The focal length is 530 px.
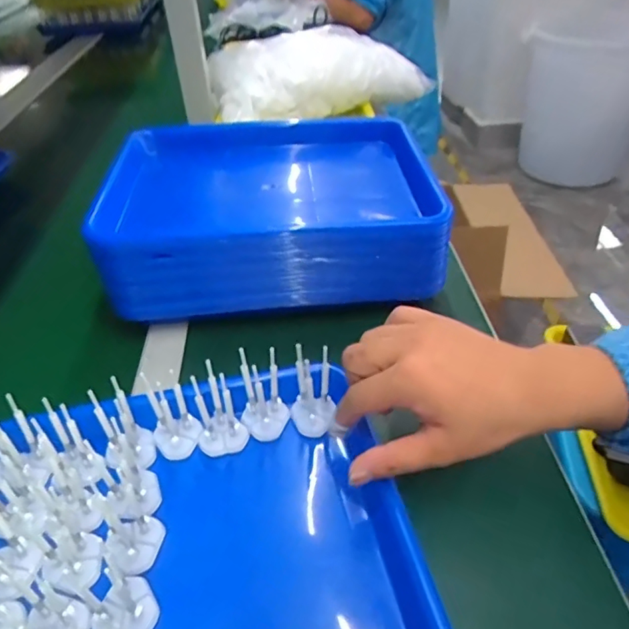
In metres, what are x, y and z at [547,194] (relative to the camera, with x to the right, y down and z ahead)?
(0.950, -0.489, 2.144)

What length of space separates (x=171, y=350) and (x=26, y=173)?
1616mm

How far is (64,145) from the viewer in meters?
1.750

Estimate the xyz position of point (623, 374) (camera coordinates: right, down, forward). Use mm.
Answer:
(195, 38, 332)

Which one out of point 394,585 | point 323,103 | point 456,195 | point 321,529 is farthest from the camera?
point 456,195

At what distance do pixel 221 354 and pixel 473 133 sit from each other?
2.383 meters

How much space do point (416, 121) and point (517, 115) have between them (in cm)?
99.1

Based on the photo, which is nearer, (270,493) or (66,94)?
(270,493)

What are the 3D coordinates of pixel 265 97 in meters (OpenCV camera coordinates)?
(-0.074, -0.325, 0.789)

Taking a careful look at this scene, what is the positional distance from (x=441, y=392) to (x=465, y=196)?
1.273 m

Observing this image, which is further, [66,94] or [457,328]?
[66,94]

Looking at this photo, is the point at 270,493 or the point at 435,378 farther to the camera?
the point at 270,493

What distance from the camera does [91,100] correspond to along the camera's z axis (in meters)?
1.668

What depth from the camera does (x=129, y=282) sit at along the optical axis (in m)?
0.469

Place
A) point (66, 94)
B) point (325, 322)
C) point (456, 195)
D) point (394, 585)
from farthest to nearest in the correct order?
point (66, 94) > point (456, 195) > point (325, 322) > point (394, 585)

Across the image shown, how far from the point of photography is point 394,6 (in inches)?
55.79

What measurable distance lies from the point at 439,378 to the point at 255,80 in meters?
0.625

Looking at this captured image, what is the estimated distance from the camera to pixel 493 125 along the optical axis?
8.383 ft

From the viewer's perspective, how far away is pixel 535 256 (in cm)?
126.8

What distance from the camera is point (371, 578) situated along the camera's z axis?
1.094 ft

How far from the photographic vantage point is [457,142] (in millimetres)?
2496

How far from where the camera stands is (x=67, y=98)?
166.0cm

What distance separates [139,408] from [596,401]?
32.9cm
